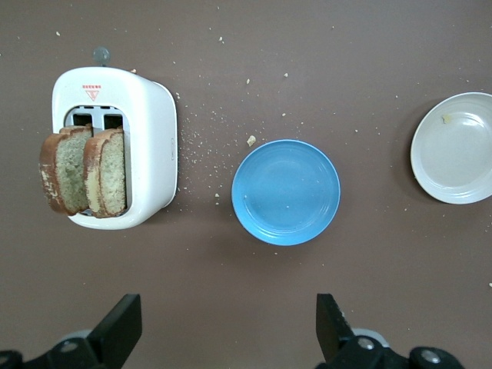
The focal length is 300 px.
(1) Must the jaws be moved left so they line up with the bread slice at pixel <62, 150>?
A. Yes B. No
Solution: A. Yes
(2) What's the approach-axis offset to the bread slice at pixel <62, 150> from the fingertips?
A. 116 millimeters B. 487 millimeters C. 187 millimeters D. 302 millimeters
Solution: C. 187 millimeters
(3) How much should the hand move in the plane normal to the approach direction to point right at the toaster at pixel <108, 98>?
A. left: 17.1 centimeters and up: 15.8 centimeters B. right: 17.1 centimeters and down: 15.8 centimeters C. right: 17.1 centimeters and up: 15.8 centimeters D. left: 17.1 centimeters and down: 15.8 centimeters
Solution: A. left: 17.1 centimeters and up: 15.8 centimeters
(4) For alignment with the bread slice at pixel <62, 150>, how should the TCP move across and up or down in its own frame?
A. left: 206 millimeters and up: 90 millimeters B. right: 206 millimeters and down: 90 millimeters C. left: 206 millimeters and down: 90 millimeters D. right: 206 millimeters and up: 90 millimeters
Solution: A. left: 206 millimeters and up: 90 millimeters
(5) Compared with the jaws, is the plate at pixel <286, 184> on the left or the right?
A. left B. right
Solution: B. right
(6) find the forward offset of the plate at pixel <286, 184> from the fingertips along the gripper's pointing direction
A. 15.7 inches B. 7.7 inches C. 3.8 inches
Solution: A. 15.7 inches
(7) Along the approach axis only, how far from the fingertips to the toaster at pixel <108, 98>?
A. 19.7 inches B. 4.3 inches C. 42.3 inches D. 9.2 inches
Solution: D. 9.2 inches
